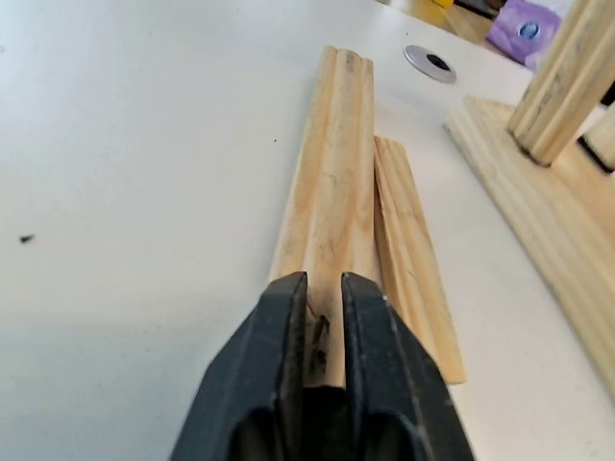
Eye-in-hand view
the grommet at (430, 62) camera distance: 0.321 m
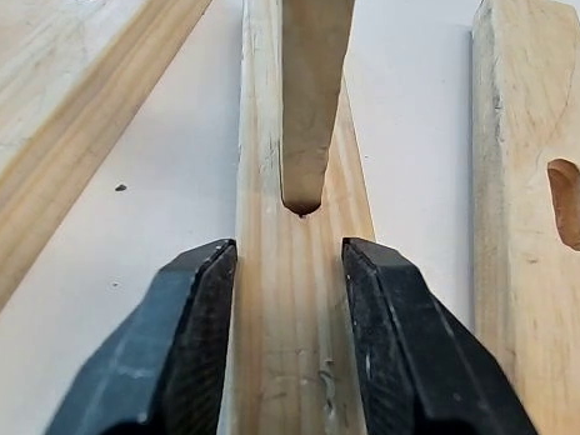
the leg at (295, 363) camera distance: 0.086 m
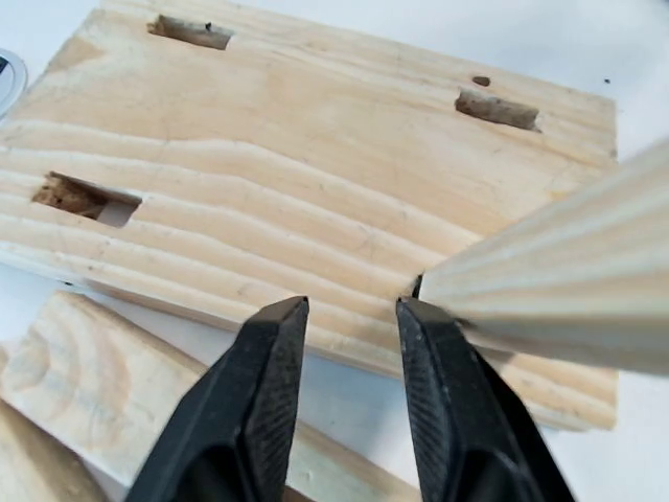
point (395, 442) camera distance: 0.116 m
